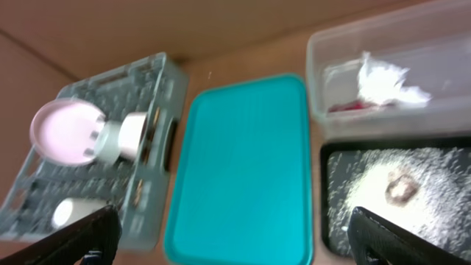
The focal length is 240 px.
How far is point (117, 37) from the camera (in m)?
0.71
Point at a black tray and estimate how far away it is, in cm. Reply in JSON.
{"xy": [447, 143], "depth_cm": 36.7}
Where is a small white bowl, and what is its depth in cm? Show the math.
Position in the image: (131, 132)
Opposite edges: (123, 157), (138, 113)
Span in the image = √((138 - 123)² + (157 - 113)²) = 46 px
Real span ≈ 11.1 cm
Depth = focal length × real span / span in the image = 240 × 11.1 / 46 = 57.9 cm
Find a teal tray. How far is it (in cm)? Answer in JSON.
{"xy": [239, 223], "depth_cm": 46.2}
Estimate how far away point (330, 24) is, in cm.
58.5
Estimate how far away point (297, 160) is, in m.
0.47
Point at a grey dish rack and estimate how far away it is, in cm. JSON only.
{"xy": [143, 87], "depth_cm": 73.5}
